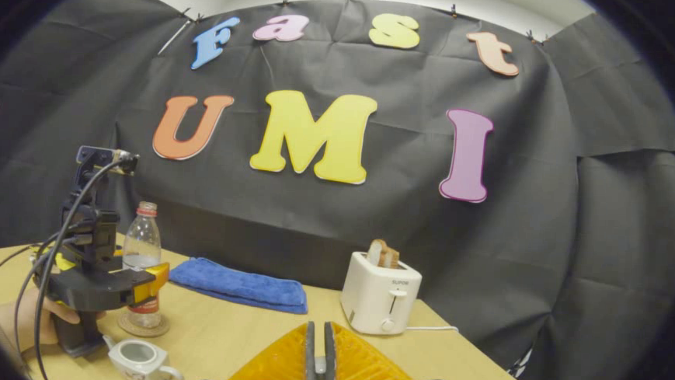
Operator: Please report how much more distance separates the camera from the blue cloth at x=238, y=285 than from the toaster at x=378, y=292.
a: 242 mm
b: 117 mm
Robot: b
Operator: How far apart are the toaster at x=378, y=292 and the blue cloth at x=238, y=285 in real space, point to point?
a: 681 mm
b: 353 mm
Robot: b
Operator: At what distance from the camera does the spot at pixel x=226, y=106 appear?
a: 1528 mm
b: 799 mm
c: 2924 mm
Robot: b
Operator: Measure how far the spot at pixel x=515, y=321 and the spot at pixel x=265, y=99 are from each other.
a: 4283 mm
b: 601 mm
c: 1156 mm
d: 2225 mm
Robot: c
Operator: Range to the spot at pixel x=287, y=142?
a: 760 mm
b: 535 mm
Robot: a
